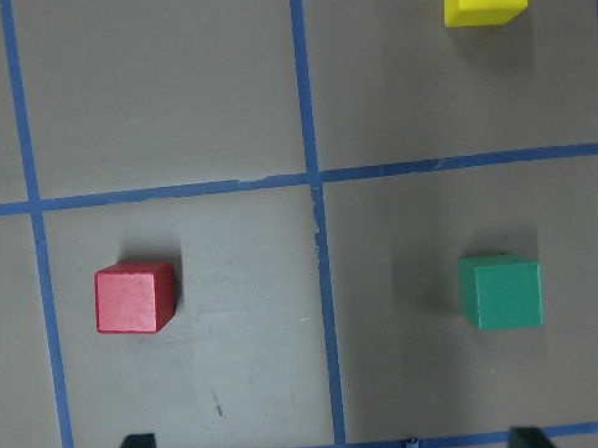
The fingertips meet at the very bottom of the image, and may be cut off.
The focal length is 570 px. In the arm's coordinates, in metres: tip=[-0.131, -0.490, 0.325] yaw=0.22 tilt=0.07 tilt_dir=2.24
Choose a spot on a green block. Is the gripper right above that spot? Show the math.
Green block: at (500, 285)
Spot straight below the gripper: (313, 285)
Offset right in the image ≈ 0.139 m
Offset up in the image ≈ 0.005 m
Image right, in the arm's axes = (cos(yaw), sin(yaw)) = (cos(0.22), sin(0.22)) = (0.976, 0.218)
Image up, in the arm's axes = (-sin(yaw), cos(yaw)) = (-0.218, 0.976)
Move = offset right * image right + offset up * image up = 0.139 * (0.976, 0.218) + 0.005 * (-0.218, 0.976) = (0.135, 0.035) m
Target = tip + move = (-0.131, -0.490) + (0.135, 0.035) = (0.004, -0.455) m
Distance to move = sqrt(0.135^2 + 0.035^2) = 0.139 m
Lined up (within 0.02 m)? 0.139 >= 0.02, so no
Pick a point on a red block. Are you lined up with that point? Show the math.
Red block: at (135, 291)
Spot straight below the gripper: (313, 285)
Offset right in the image ≈ -0.137 m
Offset up in the image ≈ 0.005 m
Image right, in the arm's axes = (cos(yaw), sin(yaw)) = (cos(0.22), sin(0.22)) = (0.976, 0.218)
Image up, in the arm's axes = (-sin(yaw), cos(yaw)) = (-0.218, 0.976)
Move = offset right * image right + offset up * image up = -0.137 * (0.976, 0.218) + 0.005 * (-0.218, 0.976) = (-0.135, -0.025) m
Target = tip + move = (-0.131, -0.490) + (-0.135, -0.025) = (-0.266, -0.515) m
Distance to move = sqrt((-0.135)^2 + (-0.025)^2) = 0.137 m
Lined up (within 0.02 m)? 0.137 >= 0.02, so no
